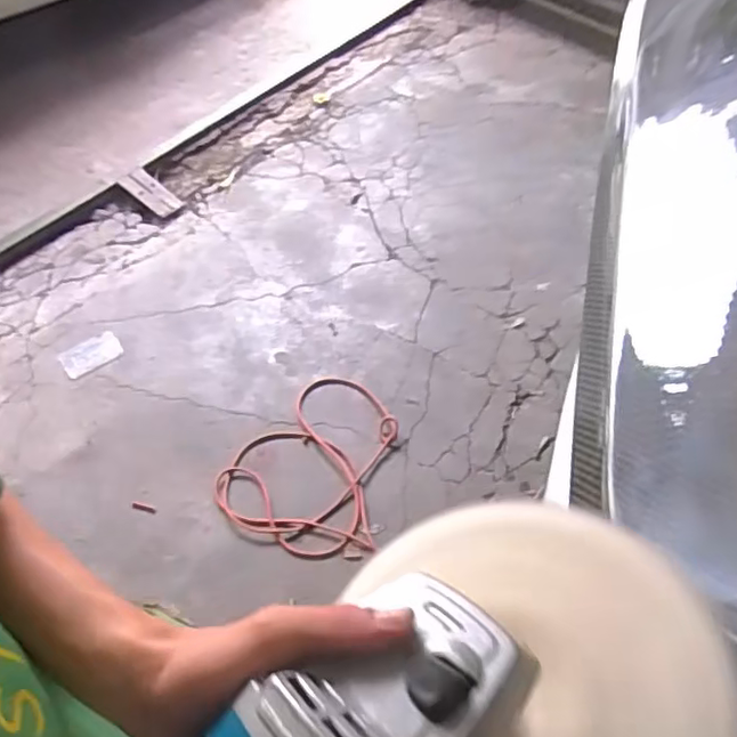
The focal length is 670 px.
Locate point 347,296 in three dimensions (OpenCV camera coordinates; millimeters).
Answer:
(-70, -177, 1887)

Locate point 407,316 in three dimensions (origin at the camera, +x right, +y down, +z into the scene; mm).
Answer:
(92, -117, 1841)

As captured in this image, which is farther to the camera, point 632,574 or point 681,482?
point 681,482

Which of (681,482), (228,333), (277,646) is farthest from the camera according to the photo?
(228,333)

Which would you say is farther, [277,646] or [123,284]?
[123,284]

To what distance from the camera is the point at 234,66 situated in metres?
2.521

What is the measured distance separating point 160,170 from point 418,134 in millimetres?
847

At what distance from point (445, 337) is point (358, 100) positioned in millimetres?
1103

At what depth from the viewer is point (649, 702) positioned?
0.291 meters

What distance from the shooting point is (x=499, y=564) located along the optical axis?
36.1 cm

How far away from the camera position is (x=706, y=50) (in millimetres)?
651

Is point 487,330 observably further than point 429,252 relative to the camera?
No

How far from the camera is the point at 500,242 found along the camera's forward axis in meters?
2.004

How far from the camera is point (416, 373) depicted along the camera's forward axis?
170.9 cm

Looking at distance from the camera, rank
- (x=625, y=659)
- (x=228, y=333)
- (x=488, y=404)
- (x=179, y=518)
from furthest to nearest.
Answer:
(x=228, y=333) → (x=488, y=404) → (x=179, y=518) → (x=625, y=659)

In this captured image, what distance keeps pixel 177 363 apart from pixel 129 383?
0.445 ft

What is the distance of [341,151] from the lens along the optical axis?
7.565 ft

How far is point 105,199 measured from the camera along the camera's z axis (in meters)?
2.084

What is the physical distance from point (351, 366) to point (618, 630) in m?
1.441

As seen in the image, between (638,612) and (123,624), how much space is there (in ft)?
0.799

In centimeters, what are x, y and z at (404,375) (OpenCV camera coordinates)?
(7.9, 3.7, 169.8)

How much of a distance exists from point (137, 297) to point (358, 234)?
26.33 inches

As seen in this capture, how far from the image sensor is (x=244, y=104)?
2359mm
